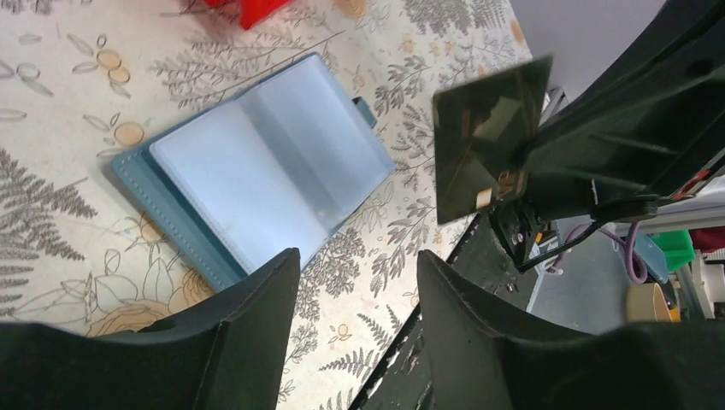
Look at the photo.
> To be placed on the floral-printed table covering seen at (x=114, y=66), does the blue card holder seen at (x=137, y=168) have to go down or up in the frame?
up
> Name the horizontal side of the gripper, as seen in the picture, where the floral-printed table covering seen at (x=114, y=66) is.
left
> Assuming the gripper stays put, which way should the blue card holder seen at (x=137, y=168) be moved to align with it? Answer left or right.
right
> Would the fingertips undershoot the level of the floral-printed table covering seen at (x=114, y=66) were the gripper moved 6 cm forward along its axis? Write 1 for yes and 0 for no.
1
